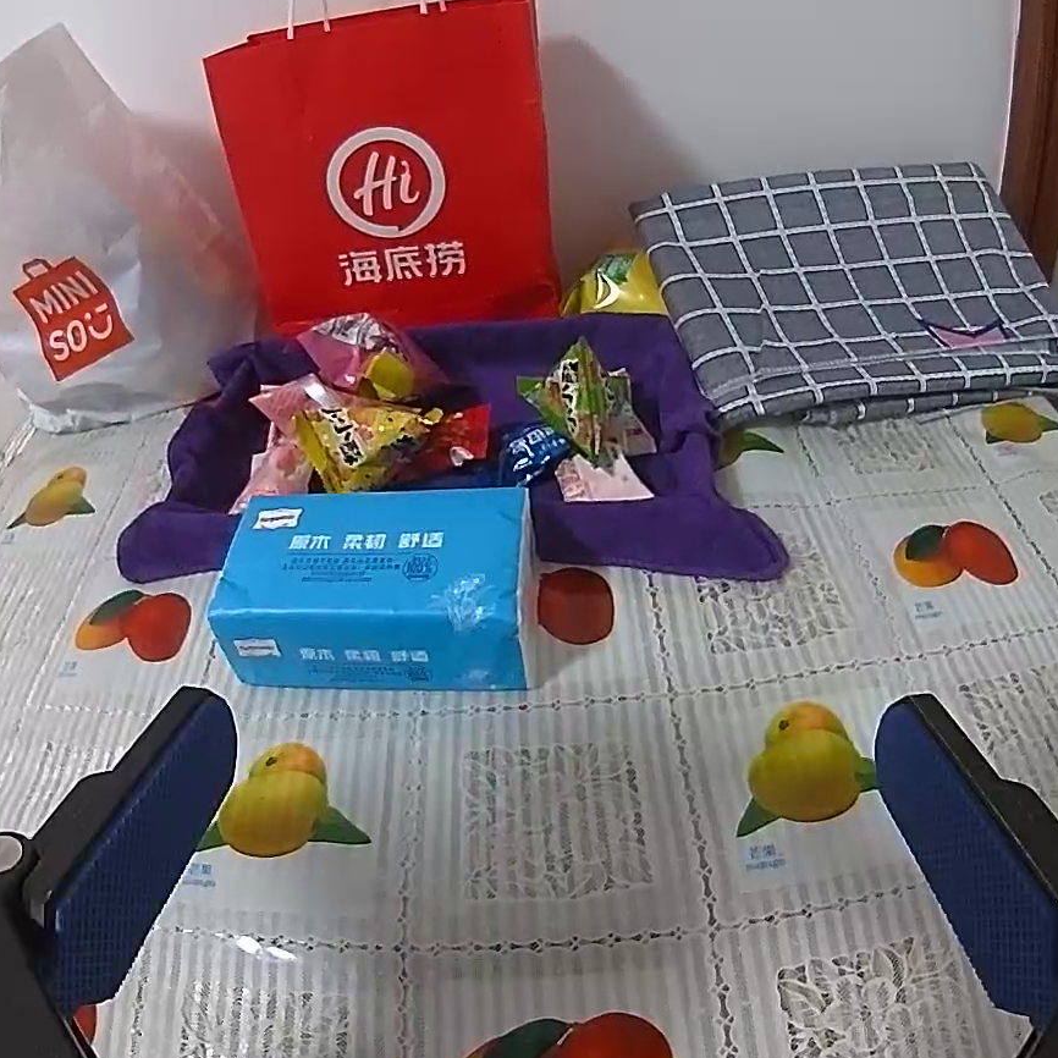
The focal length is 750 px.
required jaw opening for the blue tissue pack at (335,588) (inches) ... 3.9
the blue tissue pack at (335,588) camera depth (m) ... 0.334
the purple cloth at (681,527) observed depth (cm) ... 39.4
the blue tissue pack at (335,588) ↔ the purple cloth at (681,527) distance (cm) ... 18.0
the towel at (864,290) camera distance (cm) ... 54.8
